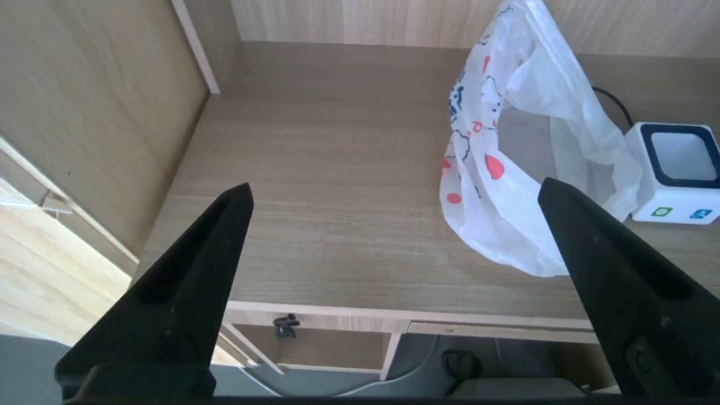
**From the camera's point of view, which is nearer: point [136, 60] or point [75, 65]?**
point [75, 65]

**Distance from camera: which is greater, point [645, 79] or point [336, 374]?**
point [336, 374]

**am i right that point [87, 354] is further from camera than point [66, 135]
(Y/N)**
N

